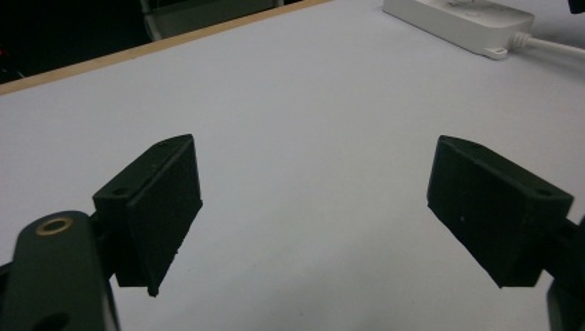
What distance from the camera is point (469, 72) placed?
1.050 ft

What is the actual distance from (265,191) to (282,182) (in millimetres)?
14

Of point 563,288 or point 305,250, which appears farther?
point 305,250

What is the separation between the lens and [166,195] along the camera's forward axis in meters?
0.079

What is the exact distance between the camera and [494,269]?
0.263 feet

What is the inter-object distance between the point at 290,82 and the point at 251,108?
2.45 inches

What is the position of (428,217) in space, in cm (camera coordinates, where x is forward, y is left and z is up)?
(19.2, -8.7, -3.3)

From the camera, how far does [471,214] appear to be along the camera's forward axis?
0.087m

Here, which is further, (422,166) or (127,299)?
(422,166)

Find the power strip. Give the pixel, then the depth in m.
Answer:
(458, 21), 0.354 m

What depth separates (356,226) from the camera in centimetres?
19.2

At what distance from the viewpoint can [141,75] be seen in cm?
37.7

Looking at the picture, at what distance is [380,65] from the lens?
0.347 m

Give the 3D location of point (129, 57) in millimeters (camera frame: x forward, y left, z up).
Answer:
(419, 230, 153)

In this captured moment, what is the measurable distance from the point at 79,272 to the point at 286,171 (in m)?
0.184

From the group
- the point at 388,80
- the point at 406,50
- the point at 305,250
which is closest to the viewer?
the point at 305,250

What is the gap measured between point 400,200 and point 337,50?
10.02 inches

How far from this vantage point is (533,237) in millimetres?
71
